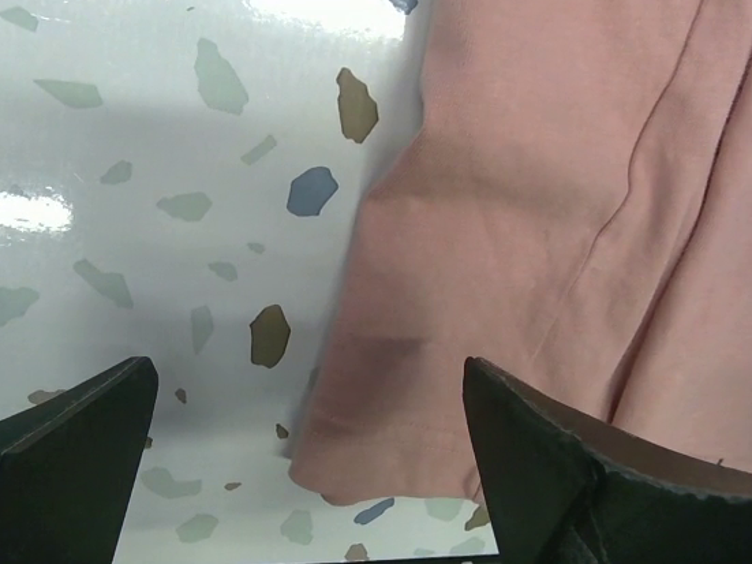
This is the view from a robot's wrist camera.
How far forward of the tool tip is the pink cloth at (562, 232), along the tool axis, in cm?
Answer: 4.2 centimetres
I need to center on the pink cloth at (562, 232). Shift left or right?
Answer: right
